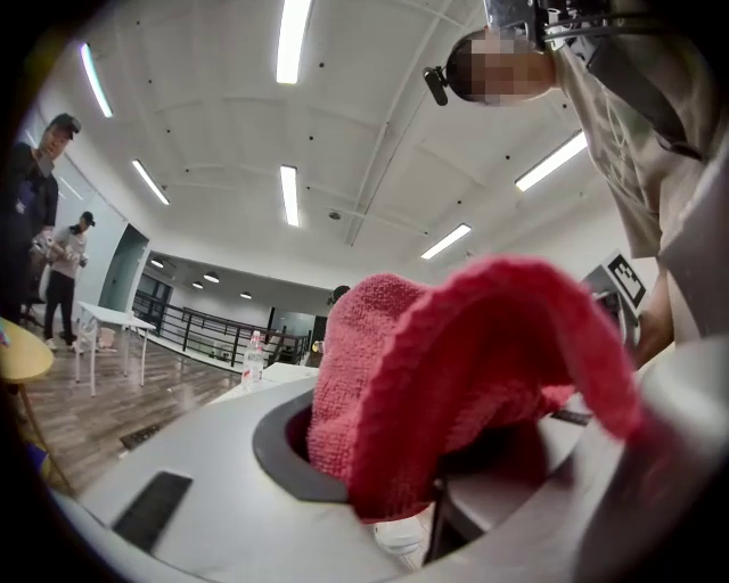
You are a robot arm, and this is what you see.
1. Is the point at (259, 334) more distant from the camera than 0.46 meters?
yes
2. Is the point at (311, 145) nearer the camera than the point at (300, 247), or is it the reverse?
the point at (311, 145)
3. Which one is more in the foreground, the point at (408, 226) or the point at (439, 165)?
the point at (439, 165)
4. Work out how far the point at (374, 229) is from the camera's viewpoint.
roughly 3.54 meters
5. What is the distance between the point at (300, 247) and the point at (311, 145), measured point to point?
roughly 2.19 meters
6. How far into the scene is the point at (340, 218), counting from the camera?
roughly 2.40 meters
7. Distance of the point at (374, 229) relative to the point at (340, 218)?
roughly 1.25 meters
